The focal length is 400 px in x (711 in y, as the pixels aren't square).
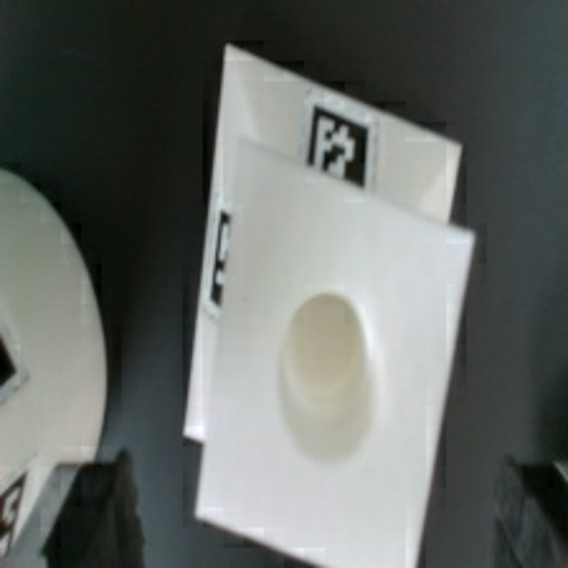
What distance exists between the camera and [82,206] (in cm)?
15.9

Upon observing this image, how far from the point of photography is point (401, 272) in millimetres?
97

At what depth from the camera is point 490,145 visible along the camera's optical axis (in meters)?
0.154

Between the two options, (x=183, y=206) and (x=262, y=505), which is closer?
(x=262, y=505)

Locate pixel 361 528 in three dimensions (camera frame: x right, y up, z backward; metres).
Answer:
(0.019, -0.036, -0.102)

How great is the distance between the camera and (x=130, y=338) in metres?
0.165

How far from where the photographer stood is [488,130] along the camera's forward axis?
154mm

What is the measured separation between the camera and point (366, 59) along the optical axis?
15.2cm

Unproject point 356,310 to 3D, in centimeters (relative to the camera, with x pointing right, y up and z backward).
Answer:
(1.7, -0.4, -10.0)

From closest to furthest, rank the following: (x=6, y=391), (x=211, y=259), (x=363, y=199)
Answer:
(x=363, y=199)
(x=6, y=391)
(x=211, y=259)

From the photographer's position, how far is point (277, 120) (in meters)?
0.144

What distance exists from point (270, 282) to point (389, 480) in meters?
0.041

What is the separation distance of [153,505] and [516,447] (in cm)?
15.3

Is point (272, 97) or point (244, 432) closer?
point (244, 432)

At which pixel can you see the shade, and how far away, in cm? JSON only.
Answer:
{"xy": [36, 330], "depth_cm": 13.6}

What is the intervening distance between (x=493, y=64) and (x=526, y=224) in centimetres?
3.7

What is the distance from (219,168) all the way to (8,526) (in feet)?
0.311

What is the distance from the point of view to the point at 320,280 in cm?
9.7

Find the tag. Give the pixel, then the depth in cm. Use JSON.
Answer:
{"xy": [343, 145], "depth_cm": 14.0}
